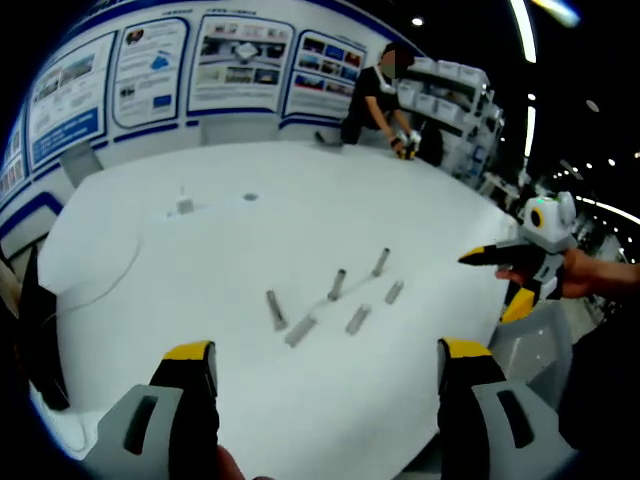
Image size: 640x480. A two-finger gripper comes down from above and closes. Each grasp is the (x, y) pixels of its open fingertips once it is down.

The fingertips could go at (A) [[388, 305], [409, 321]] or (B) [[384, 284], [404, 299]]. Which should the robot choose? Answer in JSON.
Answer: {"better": "B", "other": "misses"}

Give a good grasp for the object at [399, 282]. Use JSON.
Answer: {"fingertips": [[385, 286], [402, 298]]}

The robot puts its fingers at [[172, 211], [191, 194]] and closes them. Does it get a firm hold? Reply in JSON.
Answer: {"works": true}

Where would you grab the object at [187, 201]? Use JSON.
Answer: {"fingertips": [[172, 205], [195, 199]]}

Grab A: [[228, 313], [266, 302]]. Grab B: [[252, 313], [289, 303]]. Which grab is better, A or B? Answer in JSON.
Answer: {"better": "B", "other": "finger_hits_object"}

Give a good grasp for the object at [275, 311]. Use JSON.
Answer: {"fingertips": [[259, 308], [282, 302]]}

